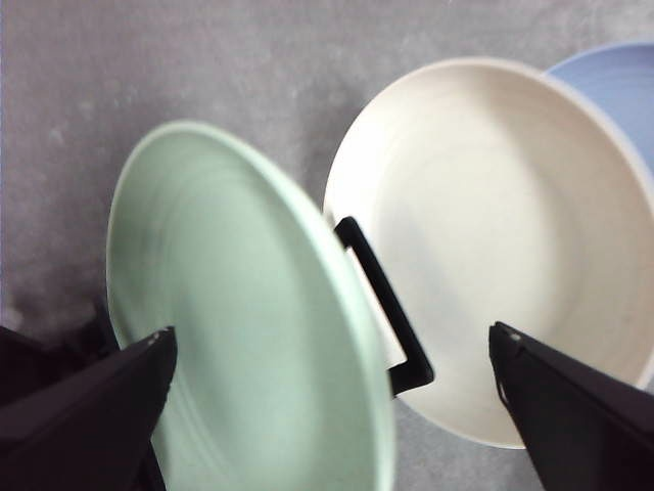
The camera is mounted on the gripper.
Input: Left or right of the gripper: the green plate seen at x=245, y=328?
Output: left
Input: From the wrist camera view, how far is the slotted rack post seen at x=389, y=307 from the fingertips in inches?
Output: around 6 inches
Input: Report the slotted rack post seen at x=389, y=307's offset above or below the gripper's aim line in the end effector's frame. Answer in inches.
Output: down: 2 inches
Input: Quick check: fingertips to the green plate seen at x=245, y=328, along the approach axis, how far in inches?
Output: around 3 inches
